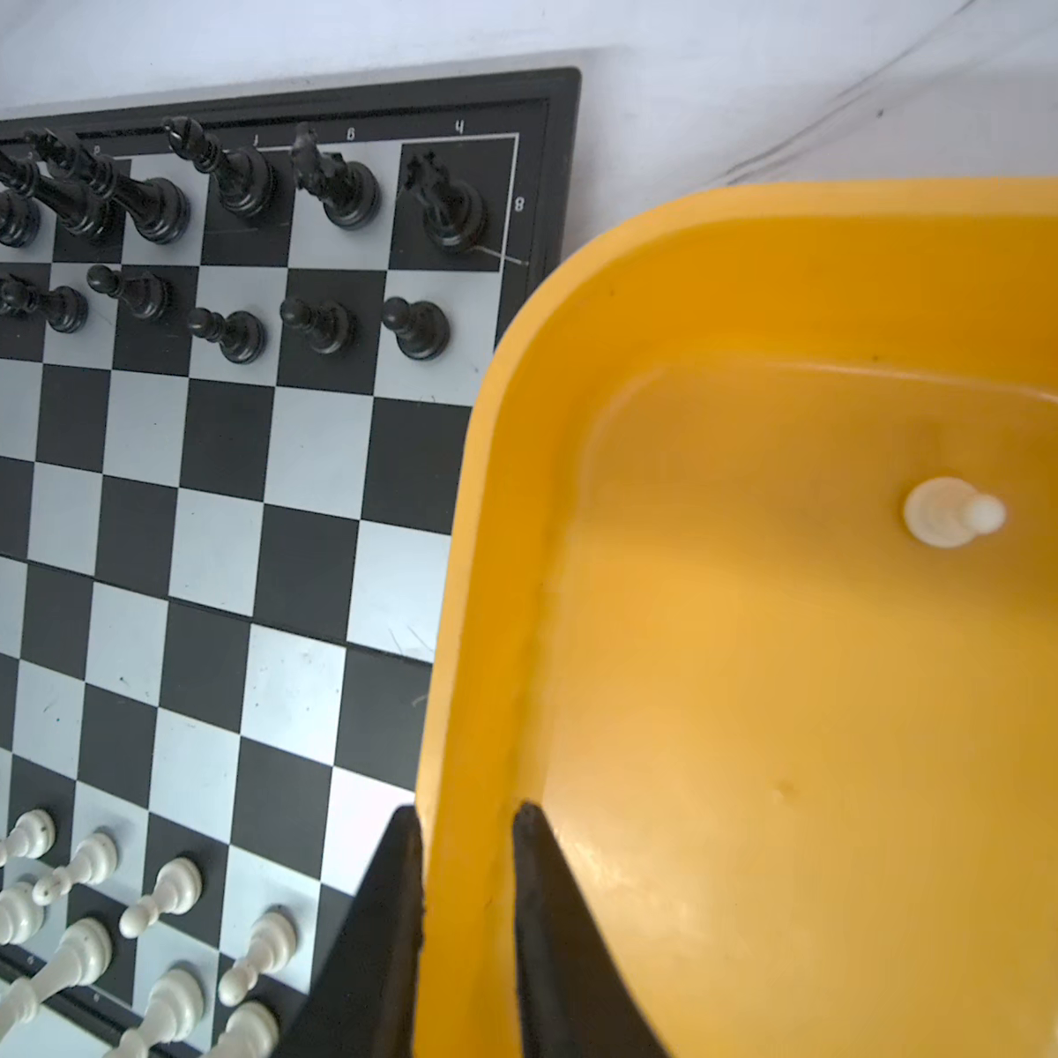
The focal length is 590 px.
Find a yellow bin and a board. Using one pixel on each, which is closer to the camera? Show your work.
Yellow bin: pixel (933, 795), depth ~ 14.6 cm
Board: pixel (145, 560), depth ~ 21.0 cm
Compare the depths: 14.6 < 21.0
Closer: yellow bin
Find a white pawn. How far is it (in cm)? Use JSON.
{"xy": [175, 894], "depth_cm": 19.5}
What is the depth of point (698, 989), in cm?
16.5
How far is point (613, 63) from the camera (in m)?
0.175
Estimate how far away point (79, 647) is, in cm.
22.1
